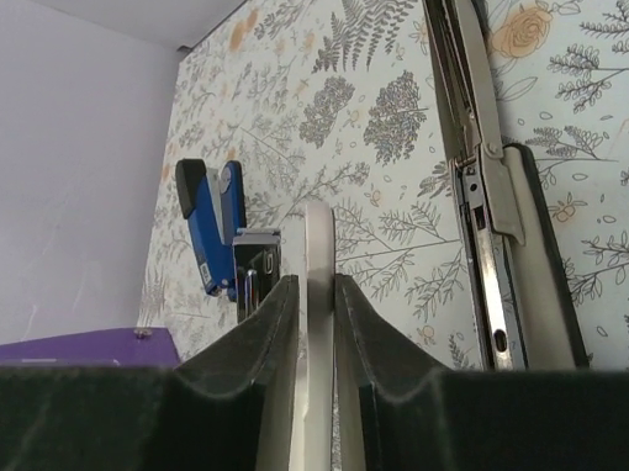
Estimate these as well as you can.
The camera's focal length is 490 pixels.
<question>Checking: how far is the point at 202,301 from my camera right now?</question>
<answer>54.8 cm from the camera.</answer>
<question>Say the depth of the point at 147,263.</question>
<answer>Approximately 80.5 cm.</answer>
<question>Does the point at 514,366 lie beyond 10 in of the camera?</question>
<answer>No.</answer>
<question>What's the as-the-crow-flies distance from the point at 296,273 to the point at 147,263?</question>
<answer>approx 48.7 cm</answer>
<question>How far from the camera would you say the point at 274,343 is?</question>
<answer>Depth: 9.2 cm.</answer>
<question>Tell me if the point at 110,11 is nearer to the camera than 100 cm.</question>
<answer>Yes.</answer>
